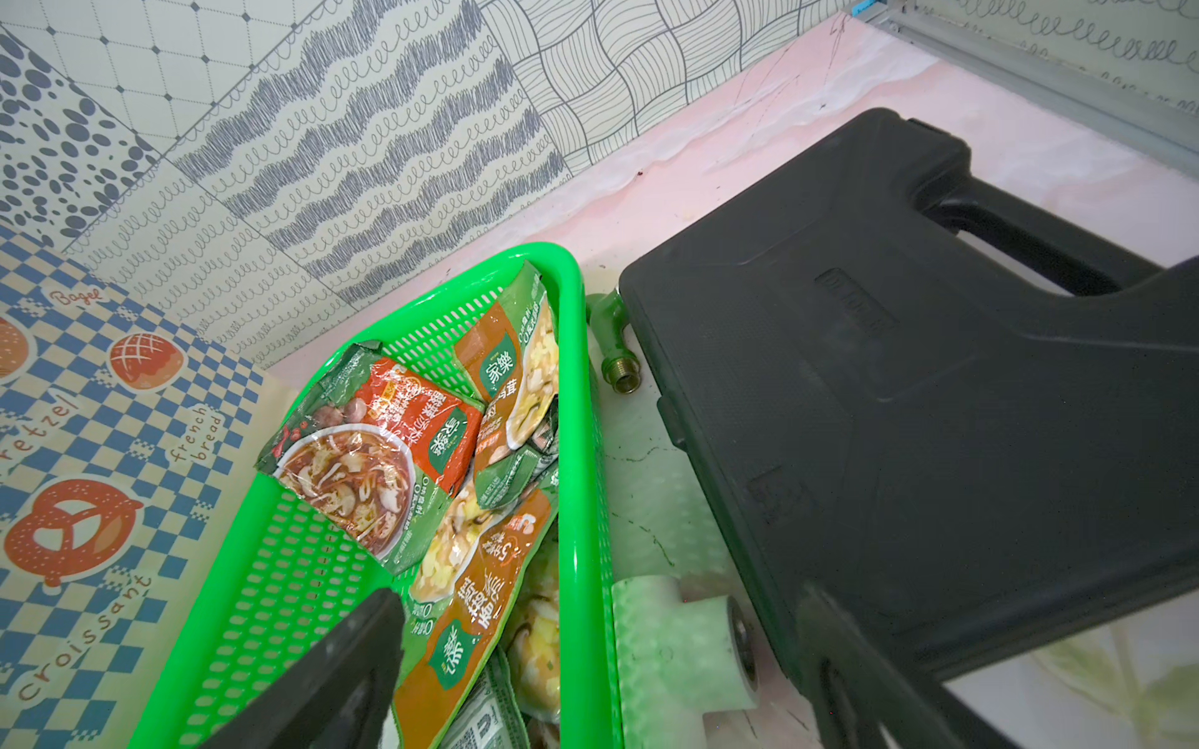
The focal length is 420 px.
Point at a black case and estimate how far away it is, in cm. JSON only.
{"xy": [934, 427], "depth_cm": 14.7}
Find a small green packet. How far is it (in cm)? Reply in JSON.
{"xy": [489, 724], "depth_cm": 18.9}
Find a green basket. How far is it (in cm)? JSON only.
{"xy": [293, 575], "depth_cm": 28.1}
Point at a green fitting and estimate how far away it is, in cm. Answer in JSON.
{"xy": [606, 305], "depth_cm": 33.4}
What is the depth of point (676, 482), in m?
0.250
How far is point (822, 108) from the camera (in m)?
0.373
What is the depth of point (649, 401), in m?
0.292
